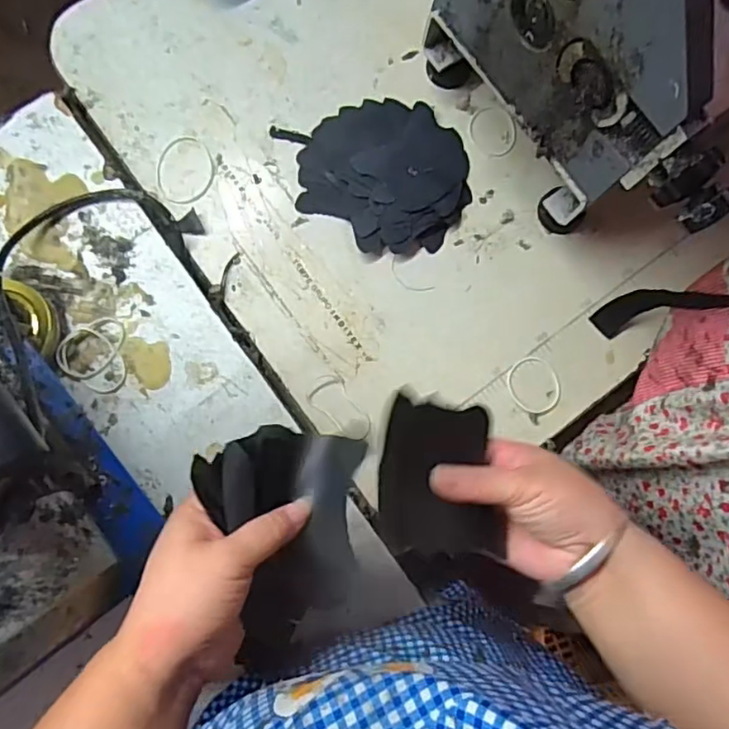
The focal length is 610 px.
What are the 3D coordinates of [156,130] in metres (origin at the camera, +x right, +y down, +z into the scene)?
(-0.177, -0.199, 0.518)

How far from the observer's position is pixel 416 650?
1.273 ft

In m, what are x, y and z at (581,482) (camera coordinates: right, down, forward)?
(0.125, 0.068, 0.350)

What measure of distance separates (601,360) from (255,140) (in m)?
0.354

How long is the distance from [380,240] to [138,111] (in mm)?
234

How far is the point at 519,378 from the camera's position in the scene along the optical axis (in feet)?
1.685

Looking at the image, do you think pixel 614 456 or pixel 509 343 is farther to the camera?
pixel 509 343

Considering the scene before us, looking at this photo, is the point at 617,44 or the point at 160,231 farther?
the point at 160,231

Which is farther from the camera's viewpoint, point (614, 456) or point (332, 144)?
point (332, 144)

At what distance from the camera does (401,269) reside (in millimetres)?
519

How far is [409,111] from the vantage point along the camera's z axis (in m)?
0.527

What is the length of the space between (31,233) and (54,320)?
0.076 metres

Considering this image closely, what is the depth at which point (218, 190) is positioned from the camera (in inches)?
20.29

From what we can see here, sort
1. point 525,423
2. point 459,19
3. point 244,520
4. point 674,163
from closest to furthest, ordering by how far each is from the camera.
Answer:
point 244,520 < point 674,163 < point 459,19 < point 525,423

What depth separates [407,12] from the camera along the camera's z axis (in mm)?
555

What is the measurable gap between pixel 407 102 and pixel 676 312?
0.285 m

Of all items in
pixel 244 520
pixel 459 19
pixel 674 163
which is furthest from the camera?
pixel 459 19

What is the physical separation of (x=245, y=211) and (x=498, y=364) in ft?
0.820

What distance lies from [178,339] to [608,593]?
347 millimetres

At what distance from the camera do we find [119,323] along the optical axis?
47.5 centimetres

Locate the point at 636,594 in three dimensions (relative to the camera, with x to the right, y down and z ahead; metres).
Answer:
(0.143, 0.121, 0.321)

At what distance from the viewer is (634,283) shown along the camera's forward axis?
53.7 cm

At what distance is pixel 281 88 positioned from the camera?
1.753ft
